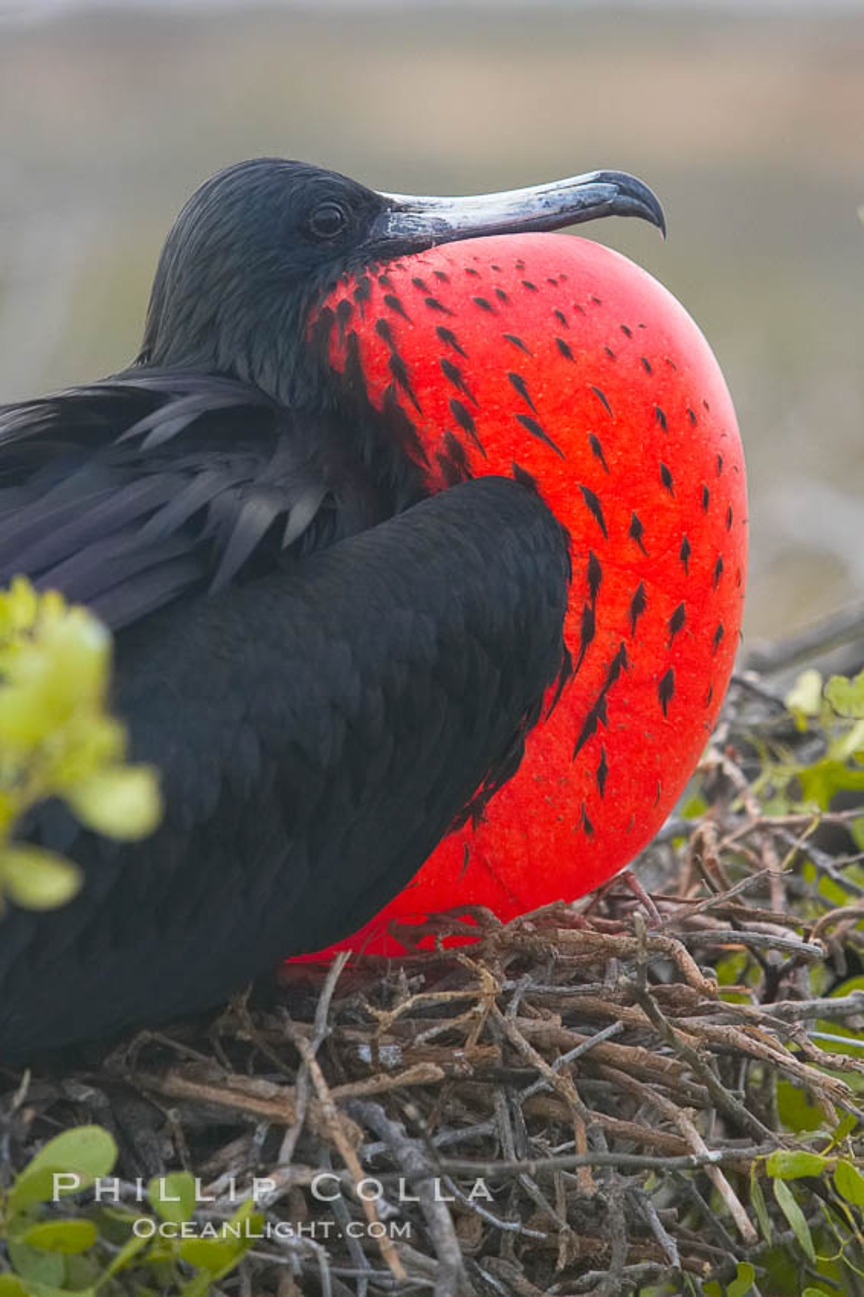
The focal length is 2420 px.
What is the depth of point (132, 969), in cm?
99.7
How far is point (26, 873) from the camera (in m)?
0.688
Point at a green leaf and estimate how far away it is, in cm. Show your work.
Pixel: (64, 1163)
Edge pixels: (9, 1201), (112, 1137)
Size in the image = sqrt((112 - 9)^2 + (1201 - 1137)^2) = 121 px
True size: about 4.4 cm
Distance from the camera = focal length * true size / size in the image = 2420 * 4.4 / 121 = 88.0 cm
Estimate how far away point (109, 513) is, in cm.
101.9
